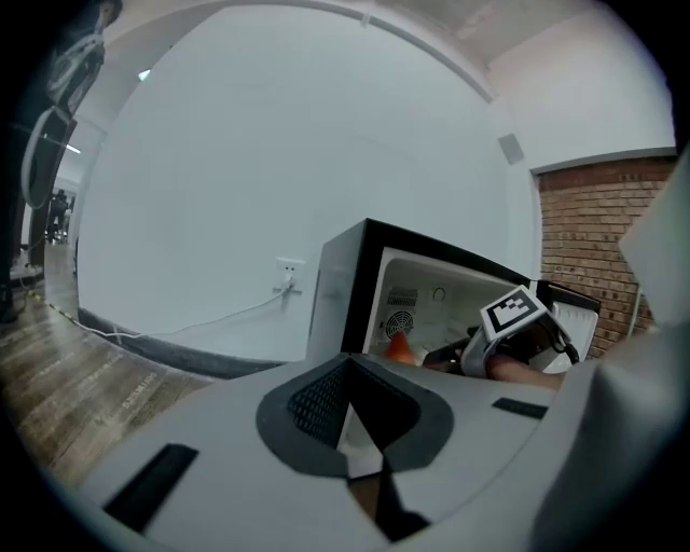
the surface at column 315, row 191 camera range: 44.3 centimeters
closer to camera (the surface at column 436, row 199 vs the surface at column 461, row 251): The surface at column 461, row 251
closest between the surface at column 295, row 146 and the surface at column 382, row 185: The surface at column 295, row 146
